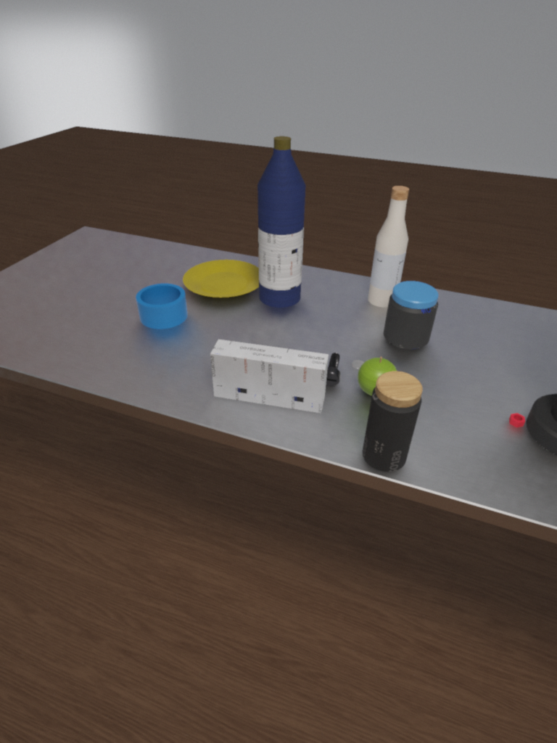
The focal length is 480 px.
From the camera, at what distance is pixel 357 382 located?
799 millimetres

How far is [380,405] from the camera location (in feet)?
1.92

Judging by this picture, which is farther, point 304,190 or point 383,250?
point 383,250

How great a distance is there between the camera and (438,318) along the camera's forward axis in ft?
3.16

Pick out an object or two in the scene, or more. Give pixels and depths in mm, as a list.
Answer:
- jar (392, 421): 587 mm

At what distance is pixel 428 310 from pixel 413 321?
0.096ft

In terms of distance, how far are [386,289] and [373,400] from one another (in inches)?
17.09

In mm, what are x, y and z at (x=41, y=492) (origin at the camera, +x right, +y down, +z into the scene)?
(-793, 404, 1608)

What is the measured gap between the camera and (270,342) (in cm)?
88.9

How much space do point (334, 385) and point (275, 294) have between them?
27.5cm

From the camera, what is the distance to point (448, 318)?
0.96m

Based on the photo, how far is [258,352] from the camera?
2.355 ft

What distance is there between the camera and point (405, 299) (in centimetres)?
82.1

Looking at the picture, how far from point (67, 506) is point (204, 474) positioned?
45.0 centimetres

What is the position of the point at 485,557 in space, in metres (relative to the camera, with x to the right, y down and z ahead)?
(0.621, 0.558, 1.440)

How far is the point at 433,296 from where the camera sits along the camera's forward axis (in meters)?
0.83

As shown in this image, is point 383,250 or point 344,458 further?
point 383,250

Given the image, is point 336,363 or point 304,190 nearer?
point 336,363
